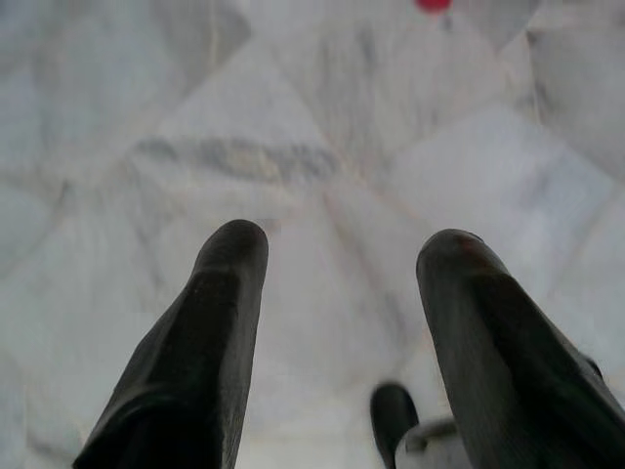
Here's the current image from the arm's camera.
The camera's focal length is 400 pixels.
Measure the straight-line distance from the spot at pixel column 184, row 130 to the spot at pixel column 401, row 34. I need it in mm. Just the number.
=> 470
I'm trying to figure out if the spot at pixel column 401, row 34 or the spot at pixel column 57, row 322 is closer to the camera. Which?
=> spot at pixel column 57, row 322
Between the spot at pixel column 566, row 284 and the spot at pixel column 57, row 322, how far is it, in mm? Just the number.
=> 860
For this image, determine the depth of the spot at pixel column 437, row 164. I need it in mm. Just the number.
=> 710
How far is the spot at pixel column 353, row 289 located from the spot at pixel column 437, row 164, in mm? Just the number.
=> 271
